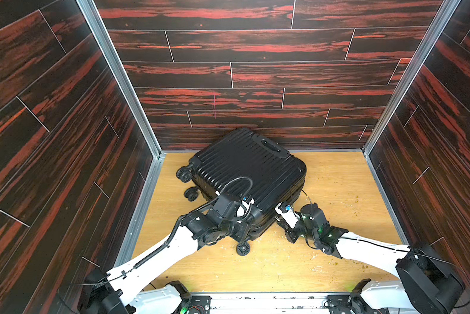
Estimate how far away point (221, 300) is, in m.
0.780
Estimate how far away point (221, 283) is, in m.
0.814
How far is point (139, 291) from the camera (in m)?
0.449
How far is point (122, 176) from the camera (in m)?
0.942
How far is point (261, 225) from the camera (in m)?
0.817
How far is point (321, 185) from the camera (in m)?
1.100
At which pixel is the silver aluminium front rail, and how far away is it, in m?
(232, 312), 0.746 m
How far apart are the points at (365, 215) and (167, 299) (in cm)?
84.5
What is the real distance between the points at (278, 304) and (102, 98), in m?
0.990
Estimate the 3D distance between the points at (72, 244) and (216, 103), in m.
0.746
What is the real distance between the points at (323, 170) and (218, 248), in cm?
65.7
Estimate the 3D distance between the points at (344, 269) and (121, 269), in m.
0.753
